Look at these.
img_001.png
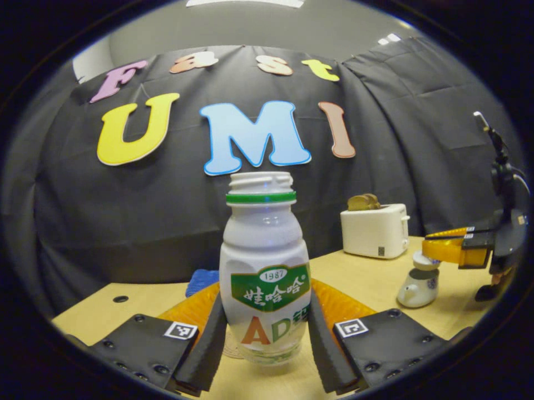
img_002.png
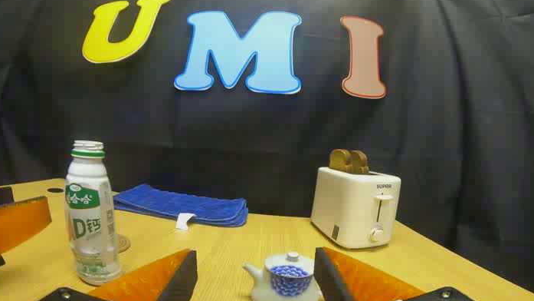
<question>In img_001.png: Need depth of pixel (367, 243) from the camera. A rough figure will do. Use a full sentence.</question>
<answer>The camera sees pixel (367, 243) at a depth of 16 inches.</answer>
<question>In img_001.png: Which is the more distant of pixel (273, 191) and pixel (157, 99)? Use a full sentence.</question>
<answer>When pixel (273, 191) and pixel (157, 99) are compared by camera distance, the farther is pixel (157, 99).</answer>
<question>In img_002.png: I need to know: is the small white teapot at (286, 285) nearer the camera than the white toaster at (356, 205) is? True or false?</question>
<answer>true</answer>
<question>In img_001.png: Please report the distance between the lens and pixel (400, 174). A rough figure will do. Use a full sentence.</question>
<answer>The range from the camera to pixel (400, 174) is 24 inches.</answer>
